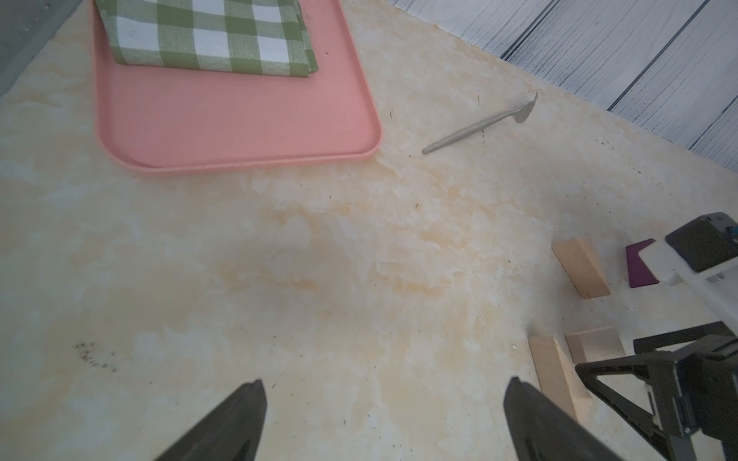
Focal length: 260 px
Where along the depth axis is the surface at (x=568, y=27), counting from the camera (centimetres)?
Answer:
39.9
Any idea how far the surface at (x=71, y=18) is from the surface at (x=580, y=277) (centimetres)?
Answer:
52.3
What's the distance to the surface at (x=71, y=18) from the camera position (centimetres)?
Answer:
21.0
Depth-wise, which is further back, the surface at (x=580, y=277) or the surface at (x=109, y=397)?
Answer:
surface at (x=580, y=277)
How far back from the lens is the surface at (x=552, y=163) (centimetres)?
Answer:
35.7
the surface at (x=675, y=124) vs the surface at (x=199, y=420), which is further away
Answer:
surface at (x=675, y=124)
